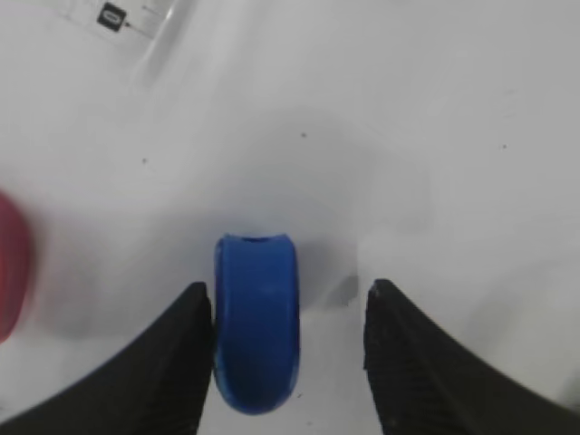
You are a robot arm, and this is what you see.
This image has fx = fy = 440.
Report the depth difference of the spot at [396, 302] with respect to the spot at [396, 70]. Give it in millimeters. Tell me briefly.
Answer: That's about -25 millimetres.
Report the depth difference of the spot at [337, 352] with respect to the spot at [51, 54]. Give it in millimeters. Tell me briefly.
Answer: That's about 26 millimetres.
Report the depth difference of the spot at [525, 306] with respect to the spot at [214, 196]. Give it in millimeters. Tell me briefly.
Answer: That's about 21 millimetres.
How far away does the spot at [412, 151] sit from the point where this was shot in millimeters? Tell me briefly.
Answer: The spot at [412, 151] sits about 131 millimetres away.
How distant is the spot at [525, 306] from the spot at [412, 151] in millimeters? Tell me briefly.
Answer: Estimated: 65 millimetres.
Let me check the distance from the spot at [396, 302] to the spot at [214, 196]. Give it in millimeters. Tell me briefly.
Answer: approx 57 millimetres
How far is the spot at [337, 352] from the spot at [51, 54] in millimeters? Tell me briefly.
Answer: I get 116 millimetres.
